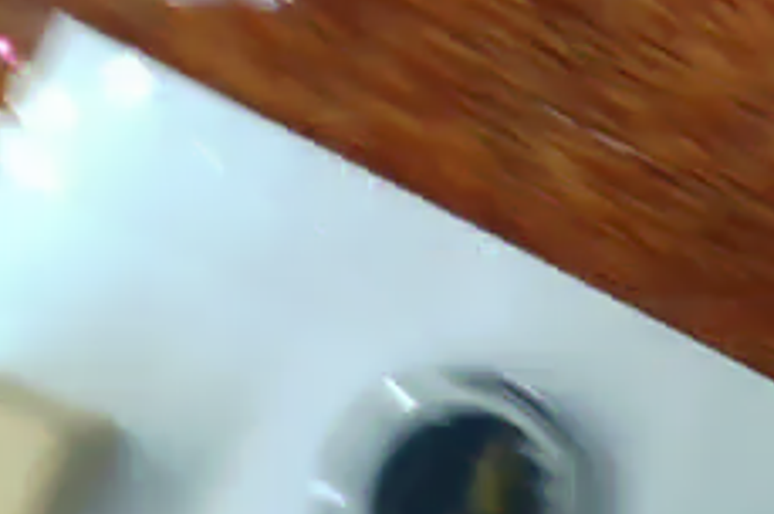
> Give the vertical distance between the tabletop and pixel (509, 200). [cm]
around 0.0 centimeters
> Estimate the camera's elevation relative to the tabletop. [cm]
around 30.7 centimeters
